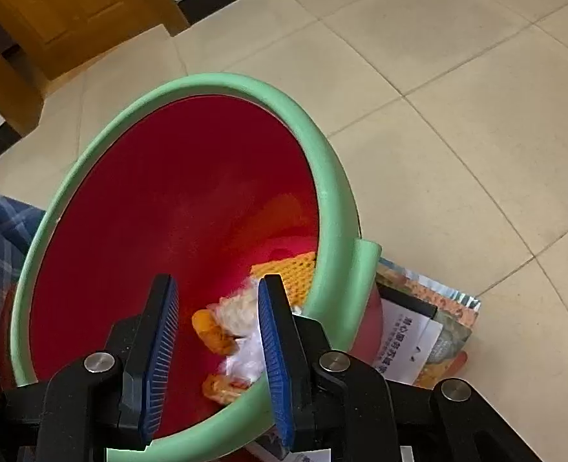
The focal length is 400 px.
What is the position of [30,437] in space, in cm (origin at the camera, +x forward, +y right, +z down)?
(6.0, -4.7, 4.3)

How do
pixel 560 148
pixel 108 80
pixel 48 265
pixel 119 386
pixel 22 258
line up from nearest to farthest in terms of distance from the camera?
pixel 119 386, pixel 48 265, pixel 22 258, pixel 560 148, pixel 108 80

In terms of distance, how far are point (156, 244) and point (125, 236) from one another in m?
0.04

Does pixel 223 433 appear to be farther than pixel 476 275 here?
No

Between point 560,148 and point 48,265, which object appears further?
point 560,148

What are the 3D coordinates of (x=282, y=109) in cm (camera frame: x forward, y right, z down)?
(20.7, 0.0, -6.5)

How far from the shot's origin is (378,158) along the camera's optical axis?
847 mm

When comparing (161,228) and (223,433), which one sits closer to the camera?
(223,433)

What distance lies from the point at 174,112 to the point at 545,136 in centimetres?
78.9

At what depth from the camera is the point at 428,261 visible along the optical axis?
2.285ft

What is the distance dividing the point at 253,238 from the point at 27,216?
333mm

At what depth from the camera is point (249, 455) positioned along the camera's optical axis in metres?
0.38

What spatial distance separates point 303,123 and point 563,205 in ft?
2.26

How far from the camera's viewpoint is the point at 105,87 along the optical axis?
4.924 feet

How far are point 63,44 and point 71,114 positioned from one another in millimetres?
490

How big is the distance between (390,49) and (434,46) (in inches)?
5.04

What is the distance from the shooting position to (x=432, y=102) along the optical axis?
868 millimetres

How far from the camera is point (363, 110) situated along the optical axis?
3.055 ft

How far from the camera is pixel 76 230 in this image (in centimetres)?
29.7

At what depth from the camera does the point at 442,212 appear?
2.399 feet

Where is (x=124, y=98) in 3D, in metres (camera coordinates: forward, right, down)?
(1.392, -0.609, -0.505)

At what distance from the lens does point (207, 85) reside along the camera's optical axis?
0.24m

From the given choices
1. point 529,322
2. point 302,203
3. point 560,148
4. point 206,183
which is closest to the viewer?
point 206,183
